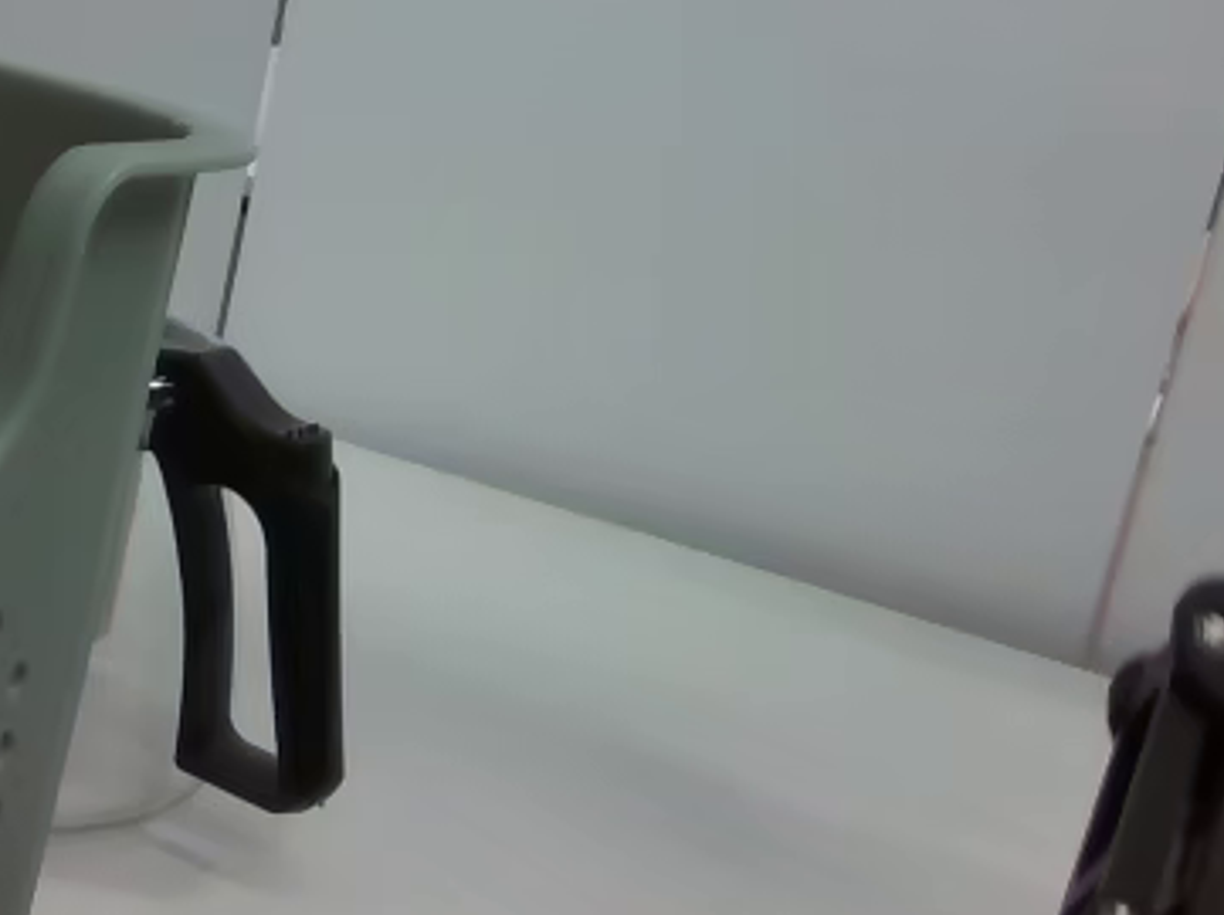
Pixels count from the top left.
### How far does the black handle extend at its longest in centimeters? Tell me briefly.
At its longest, the black handle measures roughly 10.6 cm.

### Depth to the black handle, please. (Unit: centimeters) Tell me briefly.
The range from the camera to the black handle is 47.1 cm.

